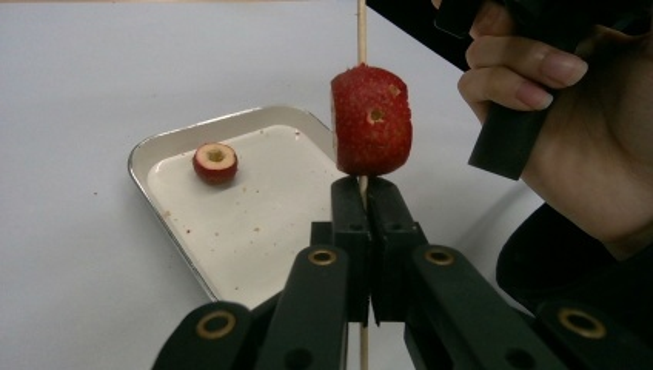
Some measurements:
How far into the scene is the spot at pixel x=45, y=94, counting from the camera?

That's 25.1 cm.

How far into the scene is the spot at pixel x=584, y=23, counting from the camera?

That's 14.3 cm.

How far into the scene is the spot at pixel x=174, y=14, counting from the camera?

That's 38.7 cm.

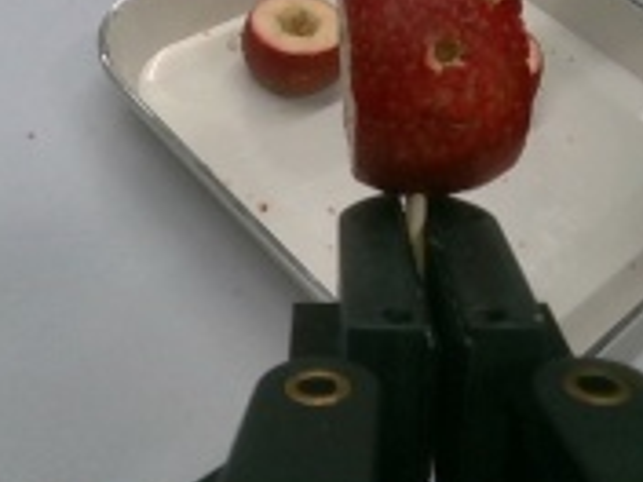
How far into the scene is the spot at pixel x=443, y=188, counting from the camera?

That's 9.6 cm.

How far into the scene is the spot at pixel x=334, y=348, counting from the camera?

That's 8.3 cm.

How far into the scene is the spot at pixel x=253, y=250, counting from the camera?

That's 19.0 cm.

